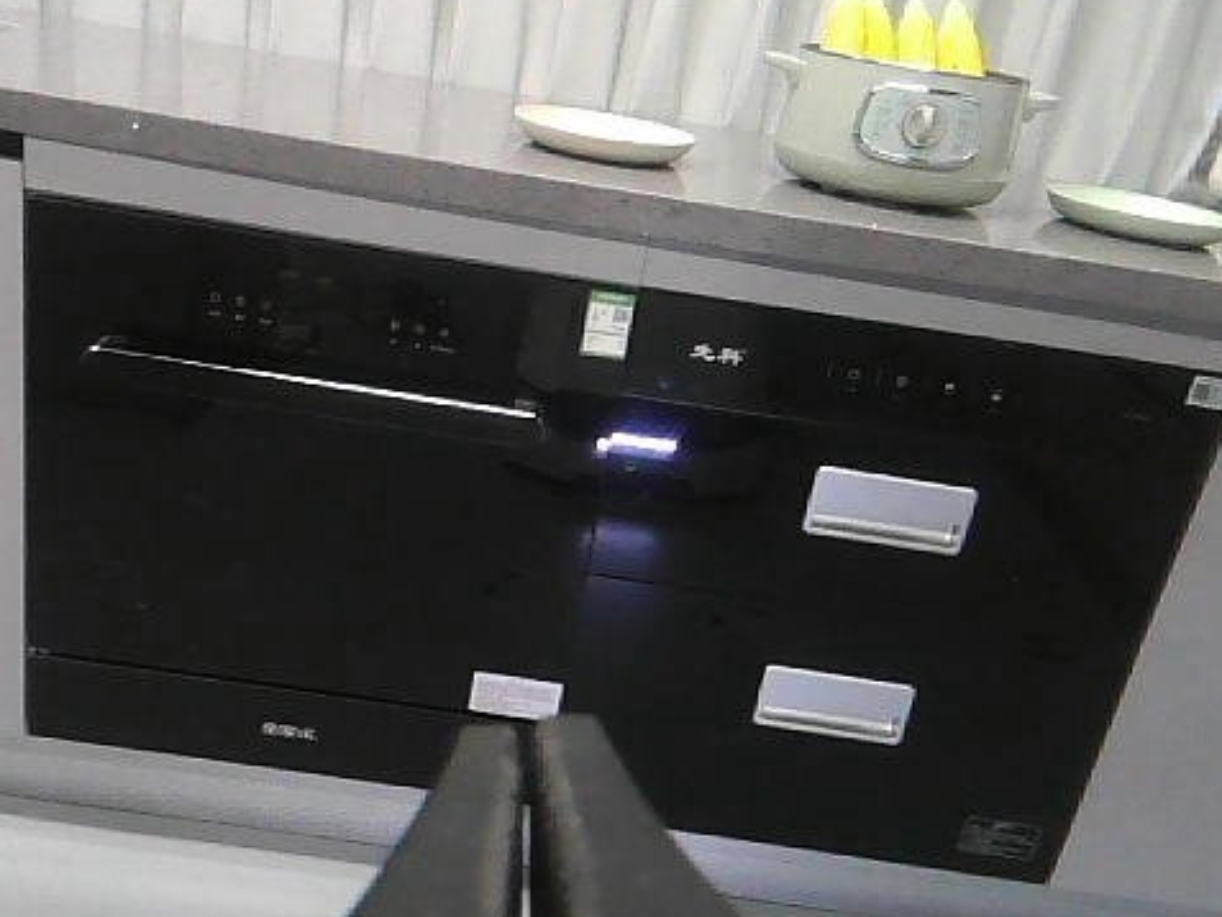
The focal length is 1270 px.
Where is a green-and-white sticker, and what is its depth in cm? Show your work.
Position in the image: (611, 311)
Edge pixels: (602, 358), (613, 292)
Size in pixels = √((613 - 602)² + (358 - 292)²) = 67 px
Real size ≈ 6.4 cm
Distance from the camera = focal length × real size / size in pixels = 1270 × 6.4 / 67 = 121.3 cm
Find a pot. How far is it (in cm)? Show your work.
Position in the image: (872, 129)
Edge pixels: (784, 112), (1014, 146)
Size in pixels = √((1014 - 784)² + (146 - 112)²) = 232 px
Real size ≈ 22.8 cm
Distance from the camera = focal length × real size / size in pixels = 1270 × 22.8 / 232 = 124.8 cm
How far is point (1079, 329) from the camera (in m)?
1.20
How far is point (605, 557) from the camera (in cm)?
131.9
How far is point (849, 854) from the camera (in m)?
1.46
